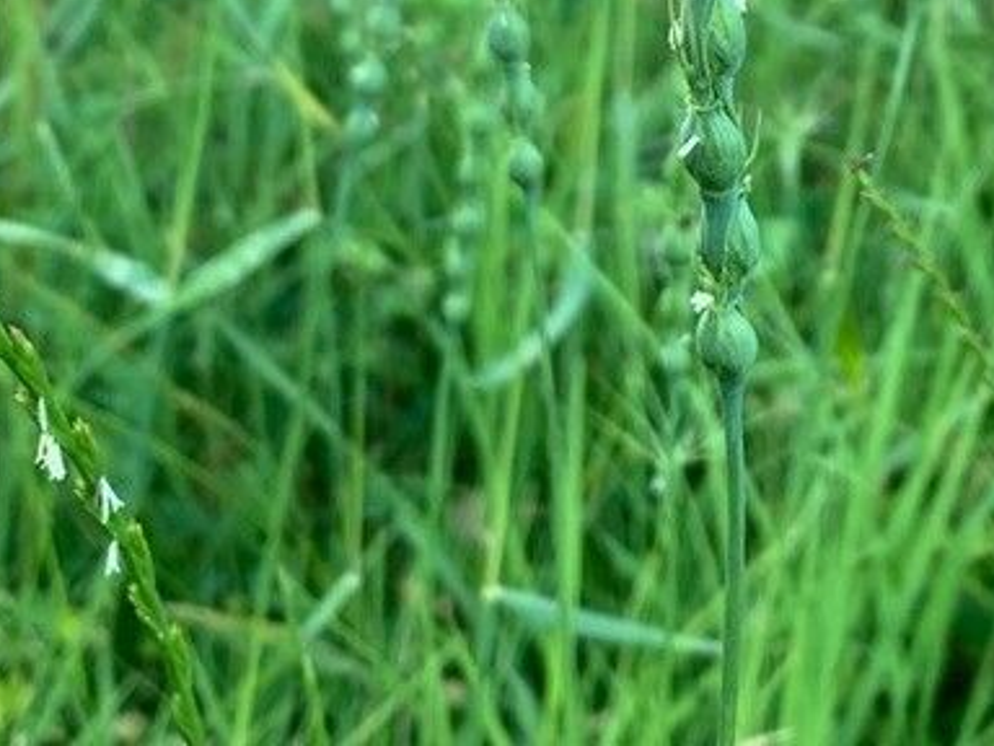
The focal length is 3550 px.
distance camera to the upright stem at pixel (733, 553) (cm): 30.1
depth to the spot at pixel (705, 159) (cm): 27.2
est. distance the upright stem at pixel (733, 553) to the spot at pixel (705, 159) (cm): 4.5
